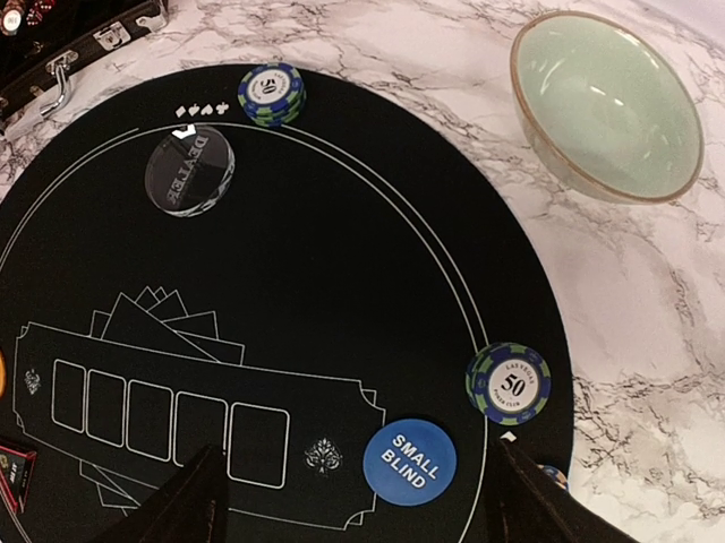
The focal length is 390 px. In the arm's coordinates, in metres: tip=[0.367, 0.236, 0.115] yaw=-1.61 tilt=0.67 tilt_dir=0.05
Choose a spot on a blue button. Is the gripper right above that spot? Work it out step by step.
Blue button: pixel (409, 464)
Spot straight below the gripper: (369, 410)
Error right in the picture ≈ 0.021 m
Error up in the picture ≈ -0.029 m
Picture right, in the arm's axes = (cos(yaw), sin(yaw)) = (cos(-1.61), sin(-1.61)) = (-0.039, -0.999)
Picture up, in the arm's axes = (-sin(yaw), cos(yaw)) = (0.999, -0.039)
Move = error right × picture right + error up × picture up = 0.021 × (-0.039, -0.999) + (-0.029) × (0.999, -0.039) = (-0.030, -0.020) m
Goal = tip + move = (0.367, 0.236) + (-0.030, -0.020) = (0.337, 0.216) m
Distance to move = √((-0.030)² + (-0.020)²) = 0.036 m
Lined up (within 0.02 m)? 0.036 ≥ 0.02, so no
